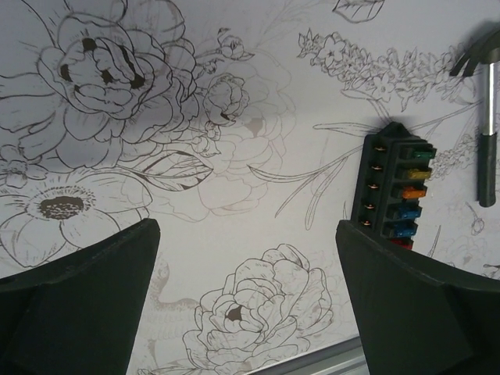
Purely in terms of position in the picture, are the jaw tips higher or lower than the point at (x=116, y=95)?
In the picture, the jaw tips appear lower than the point at (x=116, y=95).
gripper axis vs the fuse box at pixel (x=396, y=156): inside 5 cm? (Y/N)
N
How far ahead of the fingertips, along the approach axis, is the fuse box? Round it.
Still 8 cm.
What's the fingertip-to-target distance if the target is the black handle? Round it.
27 cm.
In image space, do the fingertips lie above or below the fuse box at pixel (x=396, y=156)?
In the camera image, the fingertips are below the fuse box at pixel (x=396, y=156).
